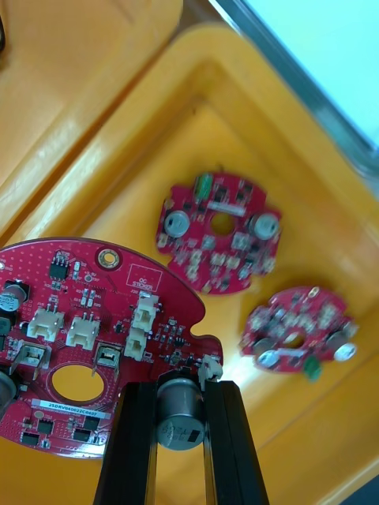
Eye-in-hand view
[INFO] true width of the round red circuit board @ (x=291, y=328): 3.6 in
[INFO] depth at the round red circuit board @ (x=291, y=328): 10.0 in
